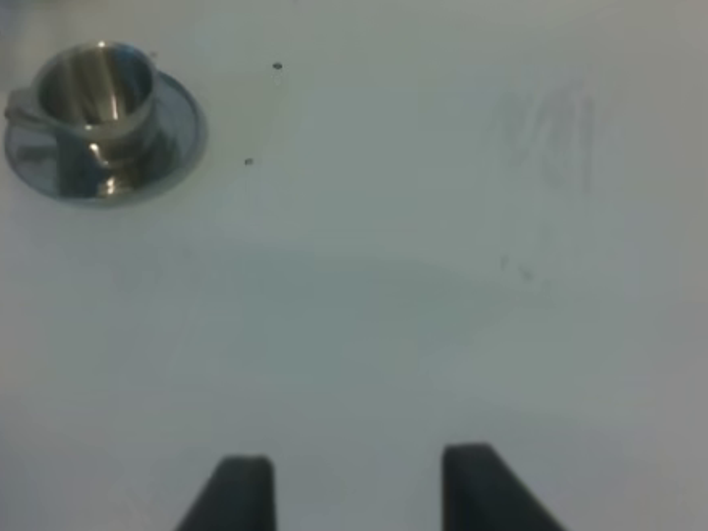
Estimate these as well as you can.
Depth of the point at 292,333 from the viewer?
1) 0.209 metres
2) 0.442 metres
2
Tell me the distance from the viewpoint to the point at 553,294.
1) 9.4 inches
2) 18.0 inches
2
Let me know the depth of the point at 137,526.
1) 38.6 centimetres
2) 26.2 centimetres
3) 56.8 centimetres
1
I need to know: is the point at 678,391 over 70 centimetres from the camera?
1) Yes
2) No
2
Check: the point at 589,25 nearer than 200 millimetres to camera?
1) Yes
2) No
2
